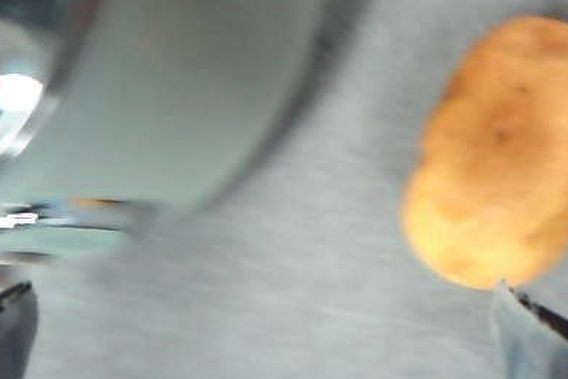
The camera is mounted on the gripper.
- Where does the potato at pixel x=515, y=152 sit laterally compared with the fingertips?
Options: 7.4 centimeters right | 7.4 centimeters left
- 7.4 centimeters right
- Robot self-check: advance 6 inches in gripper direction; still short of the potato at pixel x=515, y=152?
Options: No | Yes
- No
